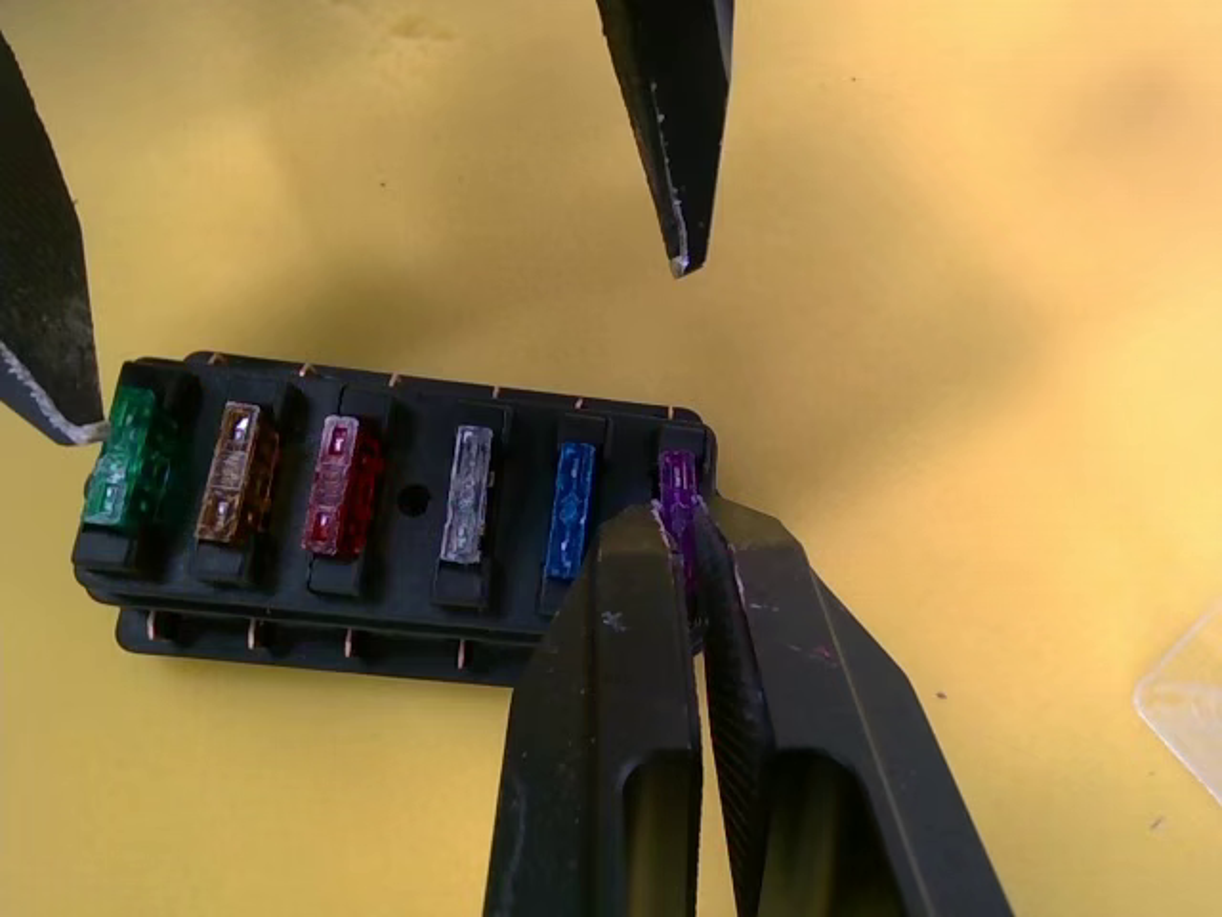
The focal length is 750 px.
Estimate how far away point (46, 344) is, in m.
0.089
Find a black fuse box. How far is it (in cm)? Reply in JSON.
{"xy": [392, 610], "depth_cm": 11.7}
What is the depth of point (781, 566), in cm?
7.6
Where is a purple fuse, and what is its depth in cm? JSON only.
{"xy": [676, 463], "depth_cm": 11.9}
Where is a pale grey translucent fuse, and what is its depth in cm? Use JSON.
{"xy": [472, 444], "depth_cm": 12.0}
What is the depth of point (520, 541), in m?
0.121
